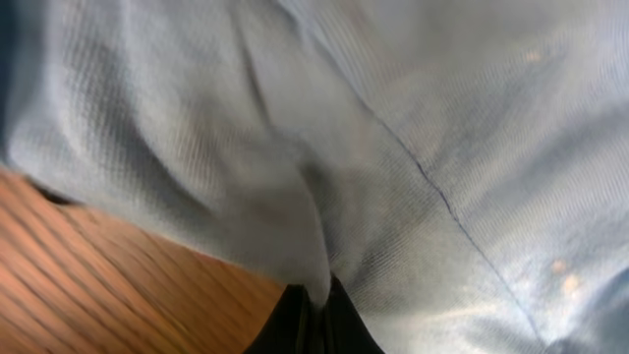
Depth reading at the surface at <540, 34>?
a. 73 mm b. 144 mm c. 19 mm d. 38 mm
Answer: a.
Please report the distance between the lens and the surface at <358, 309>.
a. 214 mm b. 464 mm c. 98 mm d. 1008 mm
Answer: c.
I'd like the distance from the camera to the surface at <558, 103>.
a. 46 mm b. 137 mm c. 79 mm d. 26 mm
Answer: c.
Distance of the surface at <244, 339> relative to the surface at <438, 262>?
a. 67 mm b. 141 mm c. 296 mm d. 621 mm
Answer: a.
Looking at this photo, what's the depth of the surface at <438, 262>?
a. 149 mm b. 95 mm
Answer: b.
